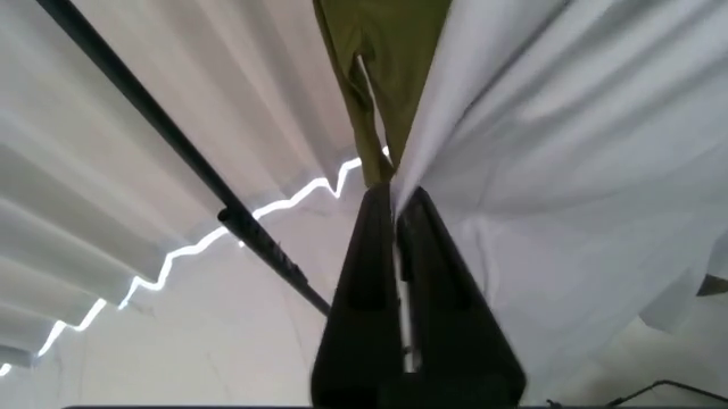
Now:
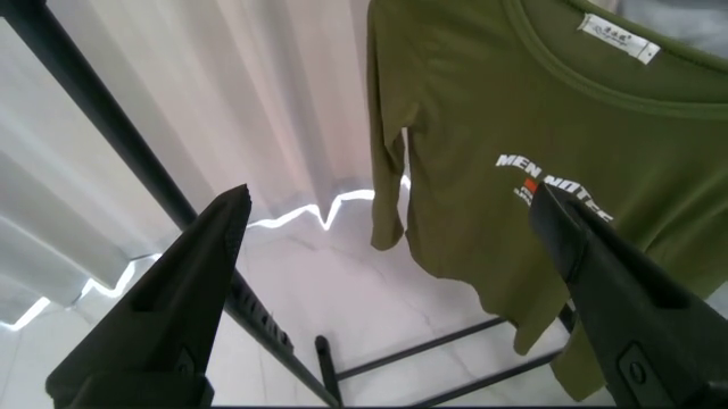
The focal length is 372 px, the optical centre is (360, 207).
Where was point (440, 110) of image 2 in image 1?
[379, 31]
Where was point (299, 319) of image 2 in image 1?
[323, 281]
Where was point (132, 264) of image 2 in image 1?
[168, 259]
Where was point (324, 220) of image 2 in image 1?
[334, 190]
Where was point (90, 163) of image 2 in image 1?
[113, 166]
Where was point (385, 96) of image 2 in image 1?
[333, 32]
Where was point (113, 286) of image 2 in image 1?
[156, 280]
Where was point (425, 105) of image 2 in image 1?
[366, 30]
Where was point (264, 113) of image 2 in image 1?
[256, 95]
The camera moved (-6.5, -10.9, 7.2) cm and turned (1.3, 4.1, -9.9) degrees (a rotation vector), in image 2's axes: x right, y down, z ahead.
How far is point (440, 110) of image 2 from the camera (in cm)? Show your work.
In image 1: (379, 31)
Lens distortion: small
With the camera's turn undone = (379, 31) rotated by (-1.3, -4.1, 9.9) degrees = (381, 45)
Parallax in y = 45 - 110 = -65 px
Pixels from centre = 45 - 207 = -162 px
Depth = (focal length * move down - pixels from centre * move ahead) / parallax = (372 * (-10.9) - (-162) * 7.2) / (-65) = (-4054.8 - (-1166.4)) / (-65) = -2888.4 / (-65) = 44.4 cm
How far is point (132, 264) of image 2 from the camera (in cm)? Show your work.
In image 1: (168, 259)
Lens distortion: small
With the camera's turn undone = (168, 259) rotated by (-1.3, -4.1, 9.9) degrees = (125, 232)
Parallax in y = 232 - 264 = -32 px
Pixels from centre = 232 - 207 = 25 px
Depth = (focal length * move down - pixels from centre * move ahead) / parallax = (372 * (-10.9) - 25 * 7.2) / (-32) = (-4054.8 - 180) / (-32) = -4234.8 / (-32) = 132.3 cm
